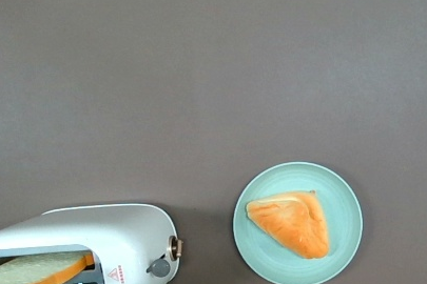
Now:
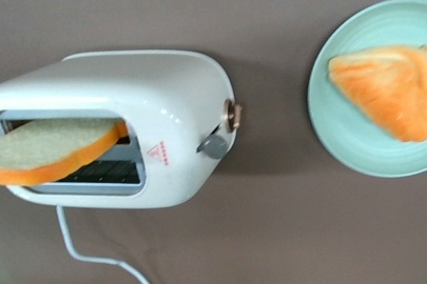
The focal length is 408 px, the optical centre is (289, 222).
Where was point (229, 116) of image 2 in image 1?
[173, 248]
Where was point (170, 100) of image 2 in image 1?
[127, 235]
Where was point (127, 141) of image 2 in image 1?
[92, 267]
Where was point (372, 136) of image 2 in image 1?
[285, 256]
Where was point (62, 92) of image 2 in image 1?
[45, 234]
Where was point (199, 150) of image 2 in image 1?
[148, 271]
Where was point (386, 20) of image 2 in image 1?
[283, 176]
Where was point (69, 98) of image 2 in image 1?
[50, 238]
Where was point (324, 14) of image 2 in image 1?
[240, 174]
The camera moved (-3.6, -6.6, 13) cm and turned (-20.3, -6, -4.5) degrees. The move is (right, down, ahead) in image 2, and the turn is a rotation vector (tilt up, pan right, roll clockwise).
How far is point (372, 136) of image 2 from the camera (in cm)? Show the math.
Same point in image 1: (285, 256)
Lens distortion: small
Corrected for the turn = (285, 256) rotated by (20.3, 6, 4.5) degrees = (332, 110)
Shift in x = 332 - 372 = -40 px
Pixels from centre = 332 - 289 = 43 px
Depth = (focal length * move right - pixels from centre * move ahead) / shift = (408 * (-3.6) - 43 * 13) / (-40) = (-1468.8 - 559) / (-40) = -2027.8 / (-40) = 50.7 cm
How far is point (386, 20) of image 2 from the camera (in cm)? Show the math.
Same point in image 1: (283, 176)
Lens distortion: small
Corrected for the turn = (283, 176) rotated by (20.3, 6, 4.5) degrees = (338, 17)
Shift in x = 338 - 386 = -48 px
Pixels from centre = 338 - 289 = 49 px
Depth = (focal length * move right - pixels from centre * move ahead) / shift = (408 * (-3.6) - 49 * 13) / (-48) = (-1468.8 - 637) / (-48) = -2105.8 / (-48) = 43.9 cm
